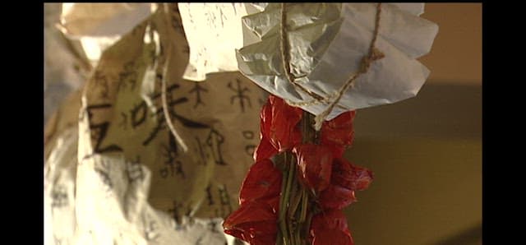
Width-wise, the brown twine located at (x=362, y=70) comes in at 0.3 centimetres.
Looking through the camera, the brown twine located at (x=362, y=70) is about 89.1 centimetres away.
